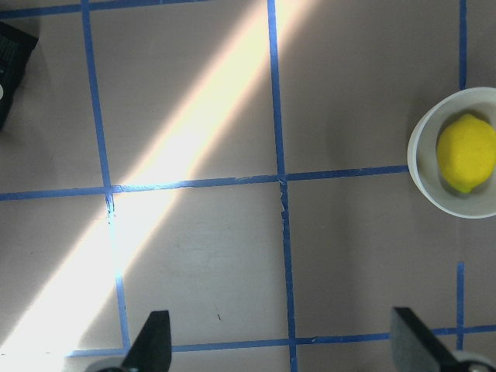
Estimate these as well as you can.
Operator: To center the gripper on the lemon, go left or right?
[A] left
[B] right
Robot: [B]
Operator: If I want the fingers aimed exactly at the bowl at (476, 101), how do I shift them without going forward?
[A] 10.2 in right, 5.1 in up
[B] 10.2 in left, 5.1 in up
[C] 10.2 in right, 5.1 in down
[D] 10.2 in left, 5.1 in down
Robot: [A]
Operator: What's the distance to the lemon from the camera position?
[A] 36.3 in
[B] 16.8 in
Robot: [B]
Operator: find the forward offset of the bowl from the fingertips along the tool axis
[A] 3.9 in
[B] 2.3 in
[C] 11.6 in
[D] 6.8 in
Robot: [C]
